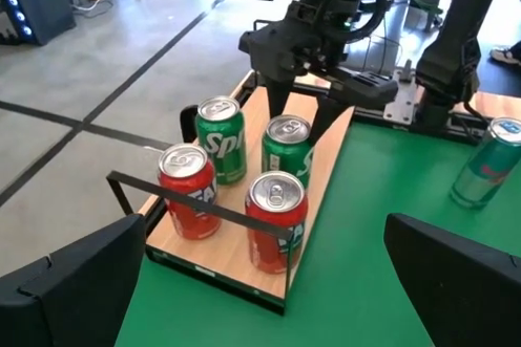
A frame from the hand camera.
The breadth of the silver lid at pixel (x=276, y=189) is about six centimetres.
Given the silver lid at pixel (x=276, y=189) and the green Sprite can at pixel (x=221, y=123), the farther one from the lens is the green Sprite can.
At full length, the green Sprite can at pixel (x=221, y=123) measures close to thirteen centimetres.
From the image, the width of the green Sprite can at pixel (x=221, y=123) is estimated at six centimetres.
